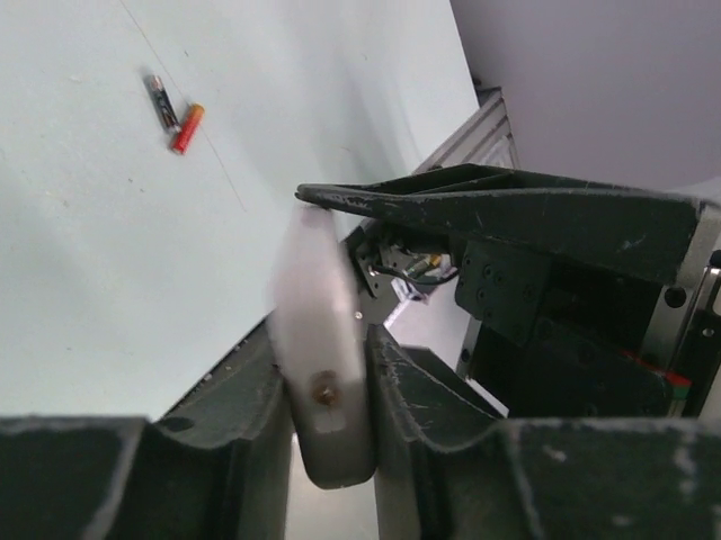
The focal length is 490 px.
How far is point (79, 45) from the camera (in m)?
0.334
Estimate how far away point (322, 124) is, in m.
0.499
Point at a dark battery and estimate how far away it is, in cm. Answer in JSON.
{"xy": [154, 84], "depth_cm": 37.1}
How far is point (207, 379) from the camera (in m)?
0.420
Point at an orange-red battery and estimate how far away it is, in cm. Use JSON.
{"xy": [181, 141], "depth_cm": 38.4}
